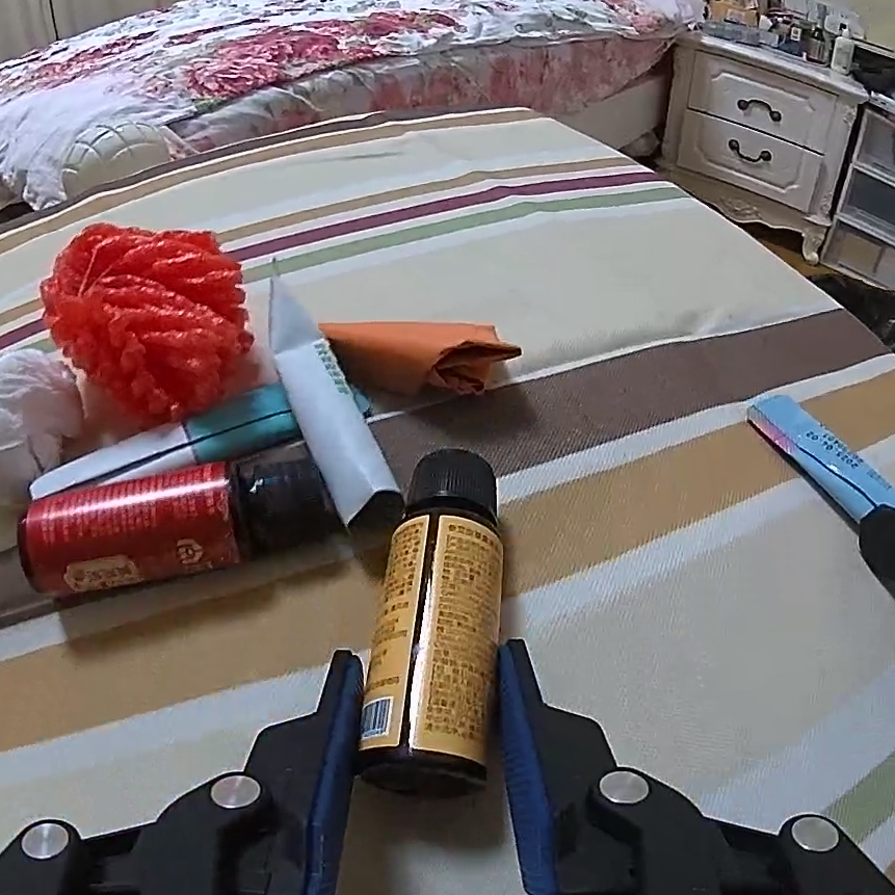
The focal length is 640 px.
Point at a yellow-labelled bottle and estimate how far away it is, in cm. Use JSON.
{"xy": [435, 635], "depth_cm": 11.0}
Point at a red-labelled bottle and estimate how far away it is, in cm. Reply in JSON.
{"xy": [154, 531], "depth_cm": 13.1}
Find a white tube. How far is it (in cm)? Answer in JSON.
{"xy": [336, 427], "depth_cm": 14.9}
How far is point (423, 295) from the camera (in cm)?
21.2
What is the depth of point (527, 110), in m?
0.353
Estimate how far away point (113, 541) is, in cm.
12.9
